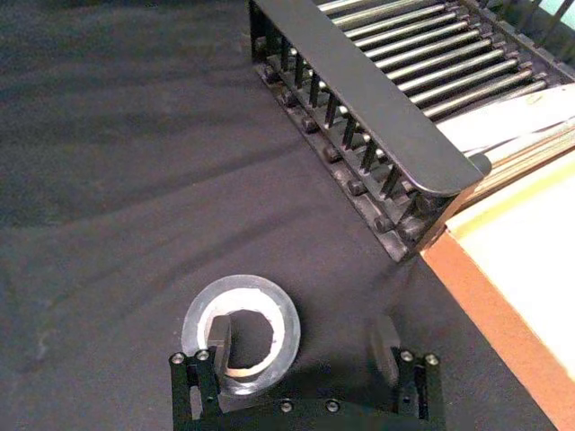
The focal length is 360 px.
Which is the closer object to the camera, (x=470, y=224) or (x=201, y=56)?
(x=470, y=224)

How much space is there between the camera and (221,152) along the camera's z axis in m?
0.265

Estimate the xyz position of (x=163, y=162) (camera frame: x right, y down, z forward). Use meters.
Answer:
(-0.093, -0.043, 0.259)

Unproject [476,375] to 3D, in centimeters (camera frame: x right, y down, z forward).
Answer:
(10.2, 8.4, 19.0)

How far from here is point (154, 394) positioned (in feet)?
0.598

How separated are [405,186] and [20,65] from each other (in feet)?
1.122

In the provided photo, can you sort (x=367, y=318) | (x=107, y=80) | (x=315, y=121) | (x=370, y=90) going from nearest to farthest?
(x=370, y=90), (x=367, y=318), (x=315, y=121), (x=107, y=80)

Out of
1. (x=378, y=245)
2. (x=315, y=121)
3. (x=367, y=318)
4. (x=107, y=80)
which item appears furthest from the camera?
(x=107, y=80)

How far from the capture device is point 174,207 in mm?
239

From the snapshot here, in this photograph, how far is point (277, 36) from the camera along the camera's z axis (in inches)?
10.84

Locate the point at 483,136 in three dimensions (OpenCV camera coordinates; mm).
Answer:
(106, -47, 193)

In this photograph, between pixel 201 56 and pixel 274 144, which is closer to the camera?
pixel 274 144

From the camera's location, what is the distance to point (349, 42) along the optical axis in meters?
0.196

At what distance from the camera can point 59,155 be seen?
260mm

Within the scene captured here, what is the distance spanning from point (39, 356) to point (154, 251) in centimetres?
8.1

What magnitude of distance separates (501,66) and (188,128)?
0.274 metres

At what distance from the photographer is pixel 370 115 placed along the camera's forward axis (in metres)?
0.168

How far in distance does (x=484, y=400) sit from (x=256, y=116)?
0.797 feet

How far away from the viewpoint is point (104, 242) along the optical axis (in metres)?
0.225

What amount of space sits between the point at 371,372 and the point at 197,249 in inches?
4.95

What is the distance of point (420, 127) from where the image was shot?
164 millimetres

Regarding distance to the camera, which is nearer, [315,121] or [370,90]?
[370,90]

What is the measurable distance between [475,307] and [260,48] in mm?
254
